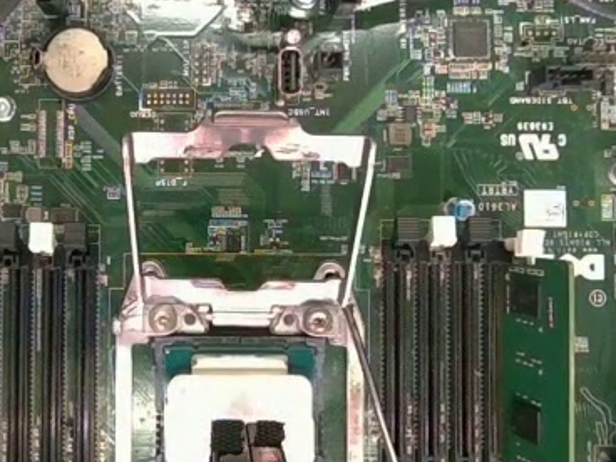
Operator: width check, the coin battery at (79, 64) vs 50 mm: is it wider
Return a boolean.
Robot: false
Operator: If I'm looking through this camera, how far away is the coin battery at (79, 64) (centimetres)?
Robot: About 20.2 cm from the camera.
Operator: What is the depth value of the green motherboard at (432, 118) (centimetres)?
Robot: The depth is 20.6 cm.
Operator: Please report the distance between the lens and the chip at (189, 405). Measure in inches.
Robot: Roughly 7.7 in.
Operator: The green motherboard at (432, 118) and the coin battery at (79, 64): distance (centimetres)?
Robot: Around 11.0 cm.
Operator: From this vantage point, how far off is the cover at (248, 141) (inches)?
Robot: The depth is 7.8 in.
